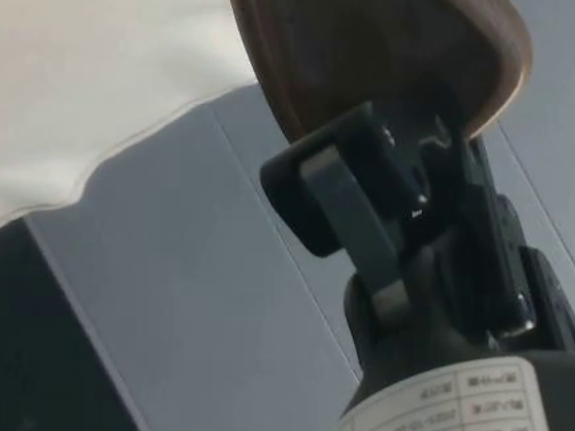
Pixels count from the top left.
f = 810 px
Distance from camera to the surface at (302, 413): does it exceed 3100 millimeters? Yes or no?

no

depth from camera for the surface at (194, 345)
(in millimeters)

Close to 1421 millimeters.

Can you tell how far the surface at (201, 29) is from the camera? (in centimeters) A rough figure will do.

Depth: 53 centimeters.

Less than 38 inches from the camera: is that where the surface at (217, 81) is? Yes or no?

yes

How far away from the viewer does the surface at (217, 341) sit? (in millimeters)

Somewhere near 1407 millimeters.

